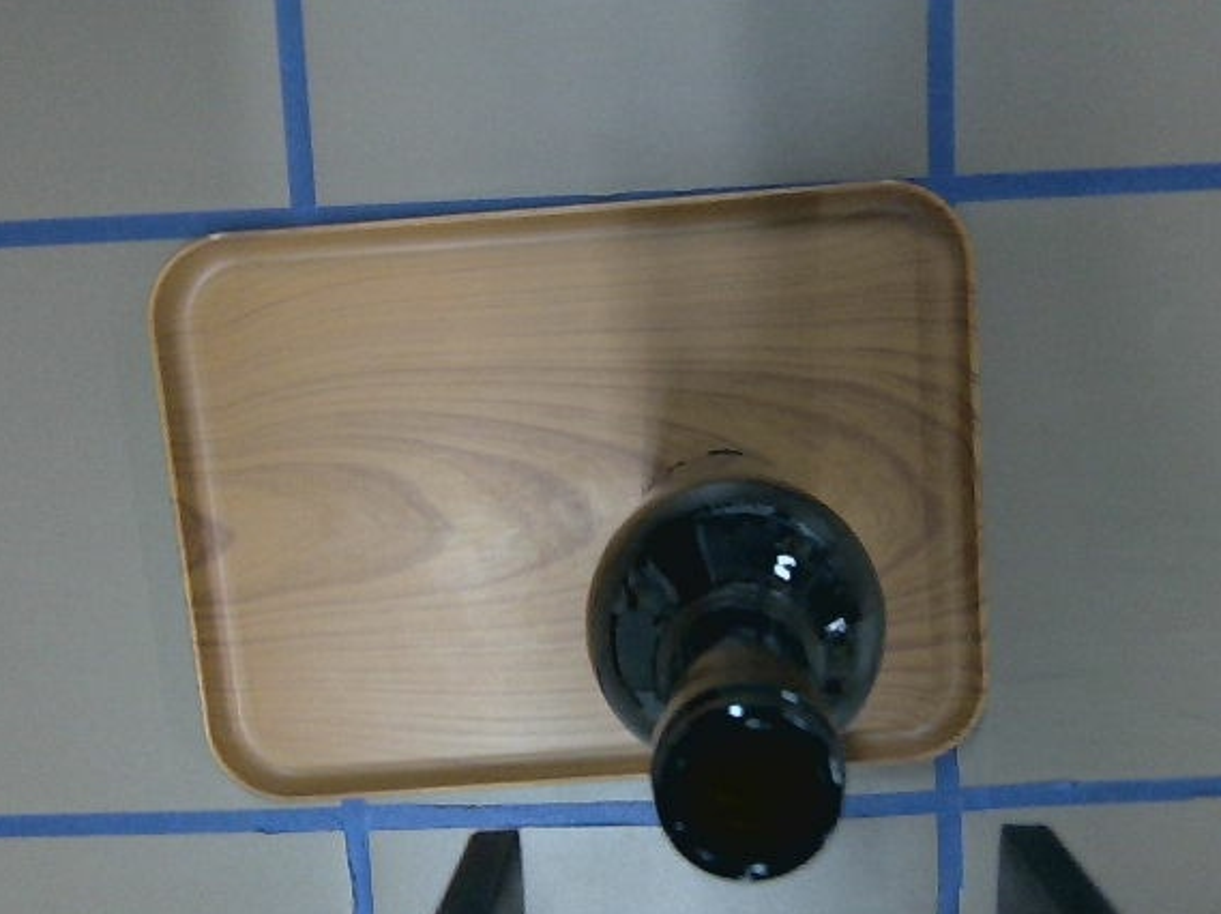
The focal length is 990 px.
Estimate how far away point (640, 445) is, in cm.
38.7
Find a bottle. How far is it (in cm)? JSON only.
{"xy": [732, 599], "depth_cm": 20.4}
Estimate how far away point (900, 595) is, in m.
0.391
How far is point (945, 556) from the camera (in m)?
0.389
